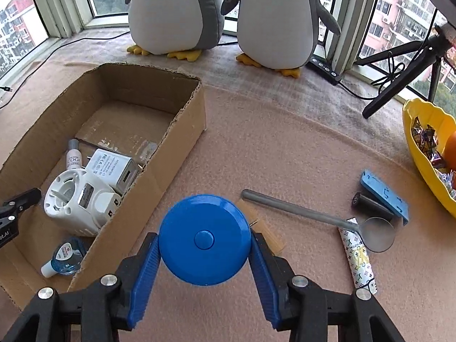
<question>Looking at the blue lid, how wide is it?
A) 1.1 cm B) 2.3 cm C) 4.8 cm D) 9.8 cm</question>
<answer>C) 4.8 cm</answer>
<question>Check which of the cardboard box at x=143, y=113 and the small blue bottle is farther from the camera.
A) the cardboard box B) the small blue bottle</question>
<answer>A) the cardboard box</answer>
